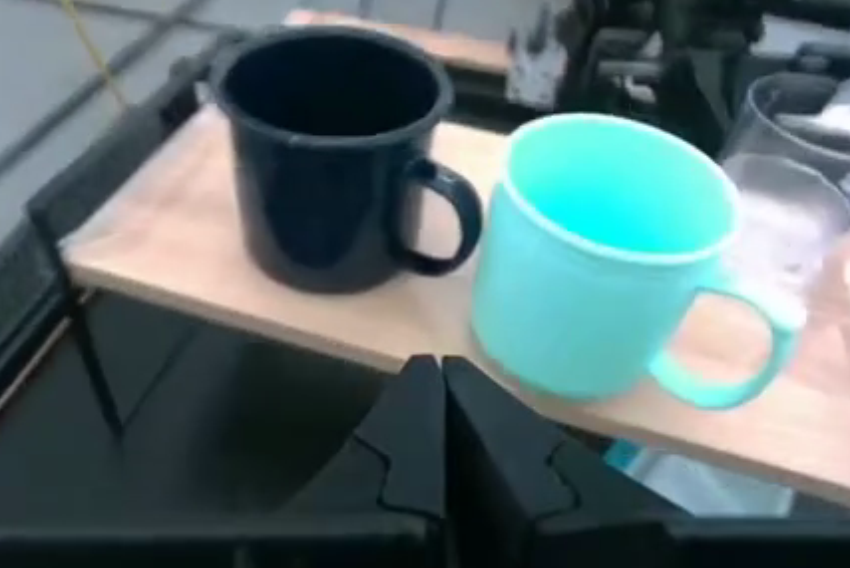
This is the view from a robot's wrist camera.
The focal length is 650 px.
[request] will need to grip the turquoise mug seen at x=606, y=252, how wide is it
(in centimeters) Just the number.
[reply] 9.8
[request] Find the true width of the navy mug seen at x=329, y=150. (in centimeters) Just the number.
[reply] 8.4
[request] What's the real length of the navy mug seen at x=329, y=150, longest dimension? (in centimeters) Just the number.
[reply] 12.2
